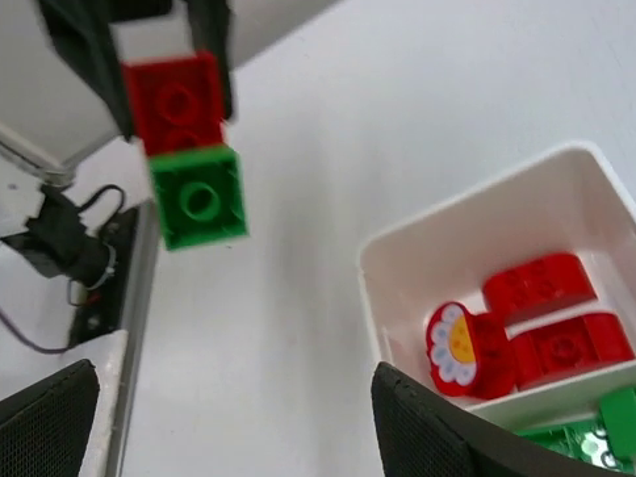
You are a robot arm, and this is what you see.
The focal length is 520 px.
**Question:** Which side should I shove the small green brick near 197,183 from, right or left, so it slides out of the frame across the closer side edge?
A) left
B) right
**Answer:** B

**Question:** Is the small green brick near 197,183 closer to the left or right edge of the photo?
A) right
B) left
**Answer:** B

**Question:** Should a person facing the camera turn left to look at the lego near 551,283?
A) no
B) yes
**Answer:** B

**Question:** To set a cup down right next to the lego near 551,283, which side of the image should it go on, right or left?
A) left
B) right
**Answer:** B

